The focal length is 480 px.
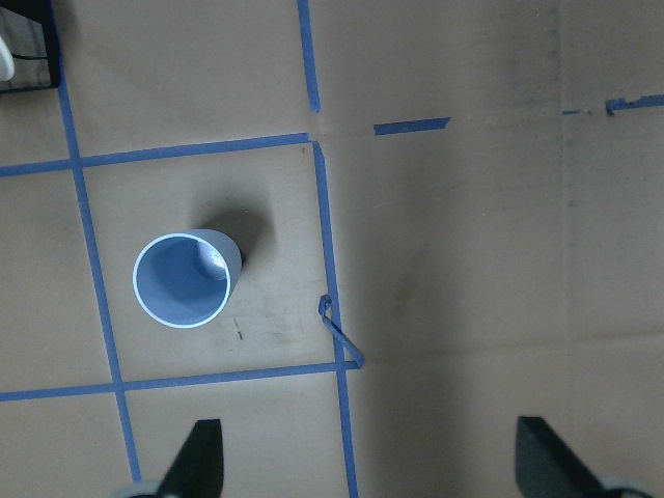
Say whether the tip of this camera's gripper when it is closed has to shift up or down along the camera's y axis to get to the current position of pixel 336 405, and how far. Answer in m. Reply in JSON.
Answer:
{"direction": "down", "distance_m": 0.111}

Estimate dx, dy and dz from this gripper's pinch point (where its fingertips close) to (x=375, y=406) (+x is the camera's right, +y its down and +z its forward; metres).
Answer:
(0.030, 0.112, 0.358)

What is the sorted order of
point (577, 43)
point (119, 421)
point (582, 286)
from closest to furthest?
point (577, 43)
point (582, 286)
point (119, 421)

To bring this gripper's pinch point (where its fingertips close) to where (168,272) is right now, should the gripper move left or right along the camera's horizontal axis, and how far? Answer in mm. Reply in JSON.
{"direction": "left", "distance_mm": 167}

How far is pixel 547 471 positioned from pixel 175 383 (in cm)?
46.2

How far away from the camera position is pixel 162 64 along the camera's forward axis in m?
0.456

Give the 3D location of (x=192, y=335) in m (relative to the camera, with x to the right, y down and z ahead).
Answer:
(-0.152, 0.092, 0.507)

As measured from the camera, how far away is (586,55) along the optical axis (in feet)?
1.475

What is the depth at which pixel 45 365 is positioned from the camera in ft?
1.685

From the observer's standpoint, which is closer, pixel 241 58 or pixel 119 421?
pixel 241 58

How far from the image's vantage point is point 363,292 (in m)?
0.495

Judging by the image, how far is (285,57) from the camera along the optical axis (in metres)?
0.454

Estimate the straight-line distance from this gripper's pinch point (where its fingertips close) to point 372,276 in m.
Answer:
0.334

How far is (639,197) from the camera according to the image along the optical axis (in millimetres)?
473

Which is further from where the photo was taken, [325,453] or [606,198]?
[325,453]

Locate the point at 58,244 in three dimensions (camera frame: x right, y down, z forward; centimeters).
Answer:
(-28.4, -0.4, 48.9)

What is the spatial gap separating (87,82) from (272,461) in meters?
0.436

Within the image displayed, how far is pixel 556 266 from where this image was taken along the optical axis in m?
0.487

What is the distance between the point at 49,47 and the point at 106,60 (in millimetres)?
54

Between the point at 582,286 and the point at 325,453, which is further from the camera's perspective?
the point at 325,453

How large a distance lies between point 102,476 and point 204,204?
0.333 m

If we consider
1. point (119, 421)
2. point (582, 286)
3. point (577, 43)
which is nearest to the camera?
point (577, 43)

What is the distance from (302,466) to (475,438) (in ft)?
0.633

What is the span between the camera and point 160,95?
0.462 m

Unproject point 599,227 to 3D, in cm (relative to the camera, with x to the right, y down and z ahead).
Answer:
(26.3, -2.1, 47.9)

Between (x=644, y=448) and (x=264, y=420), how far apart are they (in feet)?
1.374

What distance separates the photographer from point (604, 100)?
456mm
